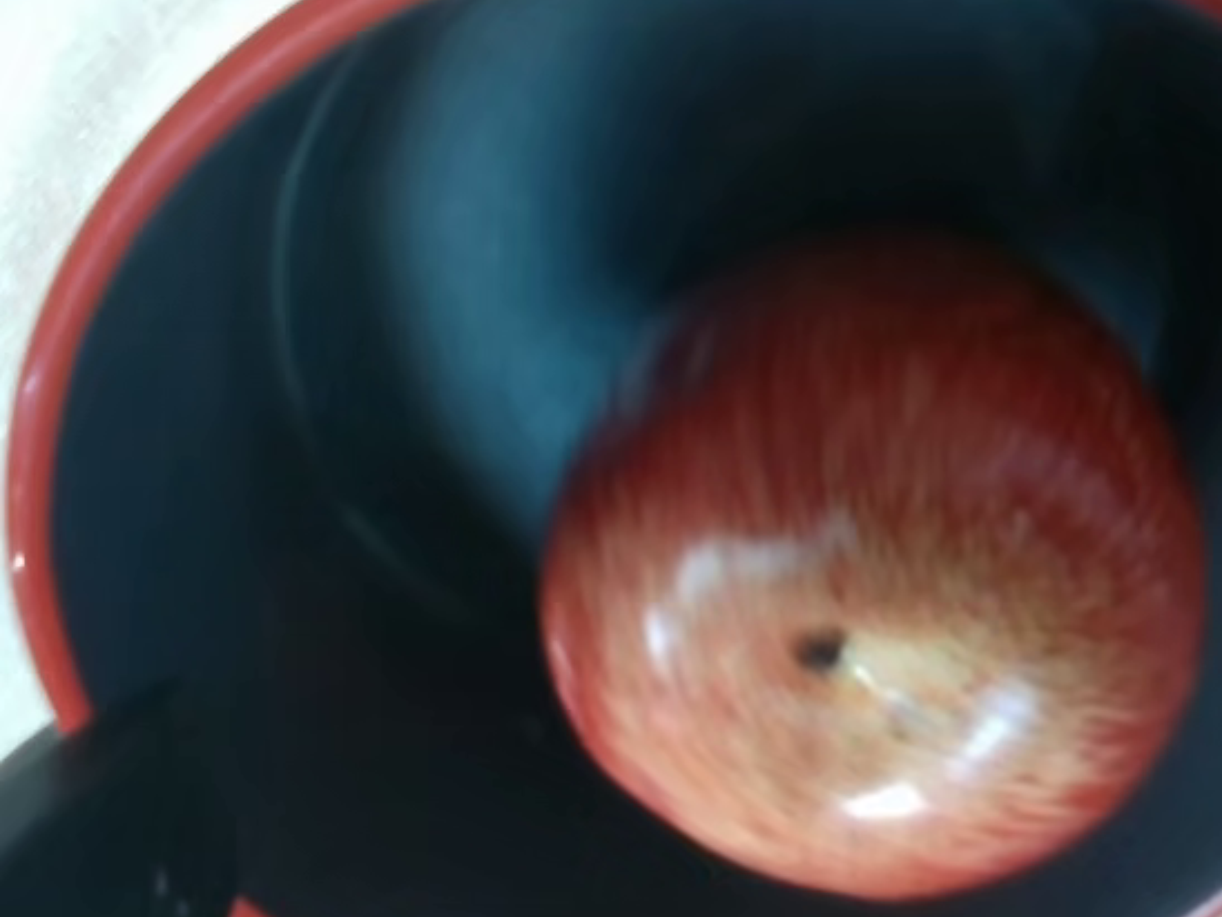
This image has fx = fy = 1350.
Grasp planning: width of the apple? 3.0 inches.
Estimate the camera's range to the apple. 5.6 inches.
